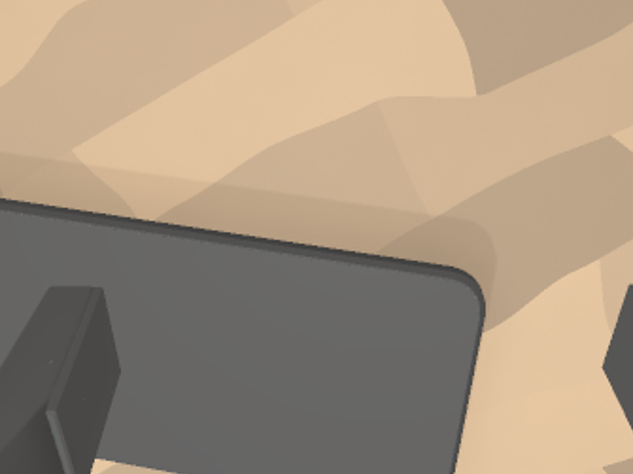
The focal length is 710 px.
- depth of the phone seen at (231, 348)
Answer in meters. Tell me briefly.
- Depth: 0.198 m.
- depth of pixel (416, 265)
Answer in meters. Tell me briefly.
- Depth: 0.187 m.
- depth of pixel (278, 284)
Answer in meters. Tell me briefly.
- Depth: 0.191 m.
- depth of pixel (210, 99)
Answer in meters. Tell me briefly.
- Depth: 0.190 m.
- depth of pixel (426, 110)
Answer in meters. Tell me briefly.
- Depth: 0.182 m.
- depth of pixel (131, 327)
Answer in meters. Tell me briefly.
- Depth: 0.201 m.
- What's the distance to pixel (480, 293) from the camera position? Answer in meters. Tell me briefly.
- Depth: 0.185 m.
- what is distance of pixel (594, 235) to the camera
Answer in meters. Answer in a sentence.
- It's roughly 0.184 m from the lens.
